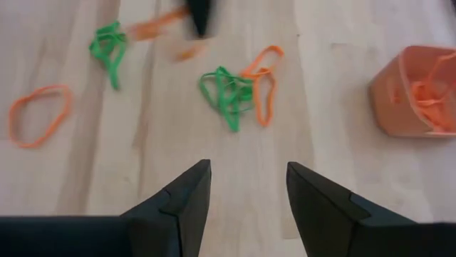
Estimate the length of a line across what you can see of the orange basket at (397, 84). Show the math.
Actual size ≈ 10.6 cm
Edge pixels: (412, 46), (412, 136)
Size in pixels = 136 − 46 = 90 px
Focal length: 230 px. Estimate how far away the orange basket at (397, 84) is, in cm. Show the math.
Distance = focal length × actual size / size in pixels = 230 × 10.6 / 90 = 27.1 cm
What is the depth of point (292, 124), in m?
0.27
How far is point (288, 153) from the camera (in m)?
0.26
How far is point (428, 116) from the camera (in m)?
0.29
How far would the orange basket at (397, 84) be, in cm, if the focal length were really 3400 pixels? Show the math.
Distance = focal length × actual size / size in pixels = 3400 × 10.6 / 90 = 400.4 cm
